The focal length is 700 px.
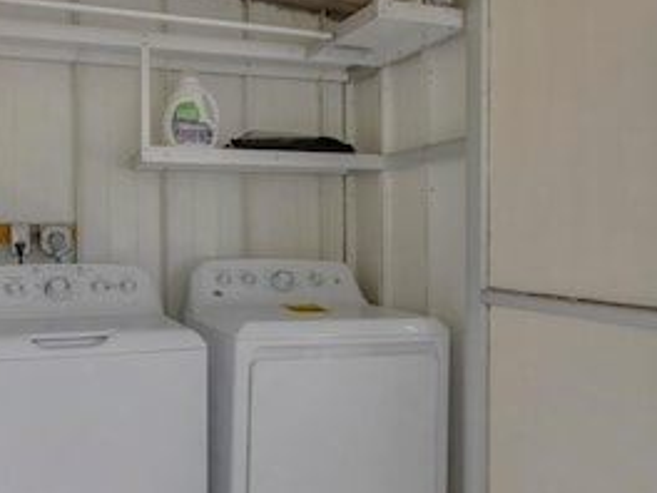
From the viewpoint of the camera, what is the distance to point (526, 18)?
1990mm

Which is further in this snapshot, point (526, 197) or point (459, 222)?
point (459, 222)

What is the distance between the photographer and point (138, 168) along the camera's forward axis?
258 cm

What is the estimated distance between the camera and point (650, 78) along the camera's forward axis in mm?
1617

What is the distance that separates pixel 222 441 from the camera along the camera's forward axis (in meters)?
2.07

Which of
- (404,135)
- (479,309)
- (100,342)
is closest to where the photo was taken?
(100,342)

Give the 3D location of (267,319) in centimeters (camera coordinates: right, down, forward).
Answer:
(-19, 22, 213)

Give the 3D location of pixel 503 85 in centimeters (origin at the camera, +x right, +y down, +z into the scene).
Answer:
(51, -47, 208)

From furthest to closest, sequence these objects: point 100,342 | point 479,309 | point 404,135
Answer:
point 404,135 > point 479,309 > point 100,342

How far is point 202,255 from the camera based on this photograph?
2.72m

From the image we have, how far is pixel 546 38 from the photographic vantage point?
192cm

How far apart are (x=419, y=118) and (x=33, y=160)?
1406 millimetres

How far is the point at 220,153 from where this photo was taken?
2.34m

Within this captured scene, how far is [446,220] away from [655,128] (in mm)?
920

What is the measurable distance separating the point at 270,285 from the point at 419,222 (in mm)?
601

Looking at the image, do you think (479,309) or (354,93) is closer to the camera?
(479,309)

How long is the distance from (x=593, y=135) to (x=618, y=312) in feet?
1.44

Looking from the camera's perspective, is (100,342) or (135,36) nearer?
(100,342)

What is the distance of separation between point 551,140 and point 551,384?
0.65 metres

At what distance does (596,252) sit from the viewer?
5.83 feet

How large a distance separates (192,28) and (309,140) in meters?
0.68

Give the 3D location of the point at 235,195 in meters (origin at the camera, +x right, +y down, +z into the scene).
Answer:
(-0.37, -0.20, 2.77)

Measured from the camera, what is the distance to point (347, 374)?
2.13m
